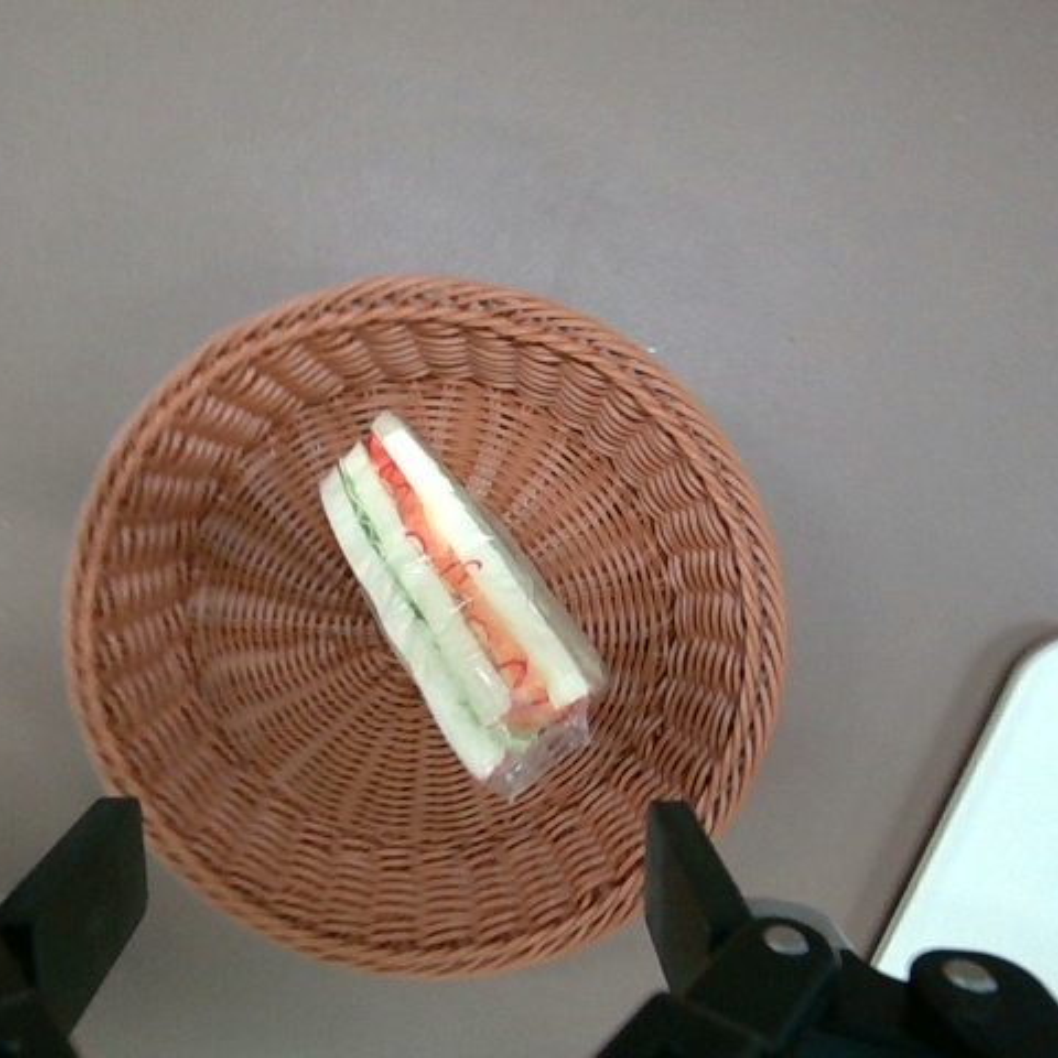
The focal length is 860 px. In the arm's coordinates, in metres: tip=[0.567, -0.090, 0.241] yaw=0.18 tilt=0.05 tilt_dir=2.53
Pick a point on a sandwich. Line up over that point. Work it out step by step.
Sandwich: pixel (452, 596)
Where the gripper would land: (440, 650)
Error right in the image ≈ 0.004 m
Error up in the image ≈ 0.017 m
Image right, in the arm's axes = (cos(yaw), sin(yaw)) = (cos(0.18), sin(0.18)) = (0.984, 0.179)
Image up, in the arm's axes = (-sin(yaw), cos(yaw)) = (-0.179, 0.984)
Move = error right * image right + error up * image up = 0.004 * (0.984, 0.179) + 0.017 * (-0.179, 0.984) = (0.001, 0.017) m
Goal = tip + move = (0.567, -0.090) + (0.001, 0.017) = (0.568, -0.073) m
Length of the move = sqrt(0.001^2 + 0.017^2) = 0.017 m
Lined up to begin with (within 0.02 m)? 0.017 < 0.02, so yes
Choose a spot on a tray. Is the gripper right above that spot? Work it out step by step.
Tray: pixel (1056, 862)
Where the gripper would land: (440, 650)
Error right in the image ≈ 0.284 m
Error up in the image ≈ -0.132 m
Image right, in the arm's axes = (cos(yaw), sin(yaw)) = (cos(0.18), sin(0.18)) = (0.984, 0.179)
Image up, in the arm's axes = (-sin(yaw), cos(yaw)) = (-0.179, 0.984)
Move = error right * image right + error up * image up = 0.284 * (0.984, 0.179) + (-0.132) * (-0.179, 0.984) = (0.303, -0.079) m
Goal = tip + move = (0.567, -0.090) + (0.303, -0.079) = (0.870, -0.169) m
Length of the move = sqrt(0.303^2 + (-0.079)^2) = 0.313 m
Lined up (within 0.02 m)? 0.313 >= 0.02, so no
